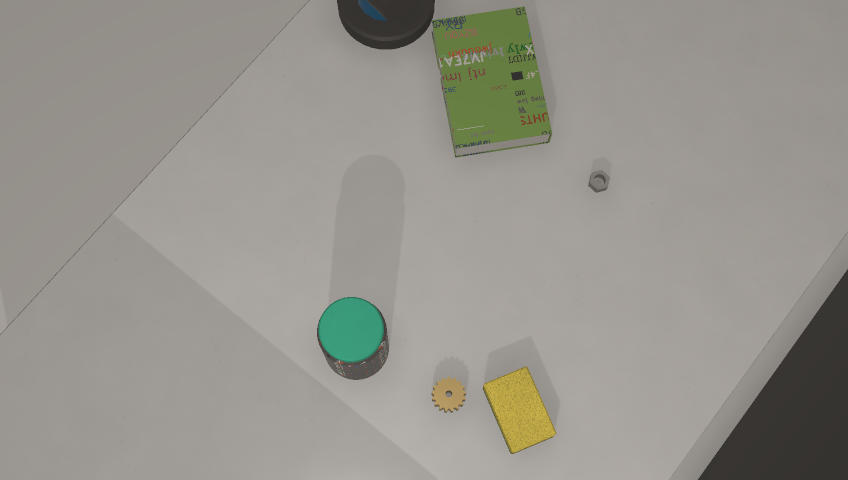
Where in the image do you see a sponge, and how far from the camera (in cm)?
(519, 410), 138.1 cm

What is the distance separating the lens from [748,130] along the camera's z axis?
4.992 ft

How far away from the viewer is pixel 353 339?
130.2cm

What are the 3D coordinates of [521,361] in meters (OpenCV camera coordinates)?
(0.128, 0.160, 1.429)

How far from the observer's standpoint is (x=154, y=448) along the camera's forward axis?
139.5 centimetres

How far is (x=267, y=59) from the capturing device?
1.548 metres

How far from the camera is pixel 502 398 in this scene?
138.5 cm

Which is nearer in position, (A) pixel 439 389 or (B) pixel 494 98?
(A) pixel 439 389

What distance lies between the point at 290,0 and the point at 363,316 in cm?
117.3

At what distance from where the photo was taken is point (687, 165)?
1507 mm

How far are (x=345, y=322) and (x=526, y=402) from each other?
0.854 feet

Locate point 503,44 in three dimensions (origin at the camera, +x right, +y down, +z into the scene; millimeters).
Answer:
(111, -273, 1518)

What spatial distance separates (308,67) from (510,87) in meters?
0.289

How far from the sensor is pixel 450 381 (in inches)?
55.18

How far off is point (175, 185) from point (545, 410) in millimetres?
586

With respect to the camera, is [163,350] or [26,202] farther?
[26,202]

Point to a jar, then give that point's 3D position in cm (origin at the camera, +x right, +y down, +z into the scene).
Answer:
(353, 338), at (-8.4, 11.8, 130.3)

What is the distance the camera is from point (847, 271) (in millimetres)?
2123
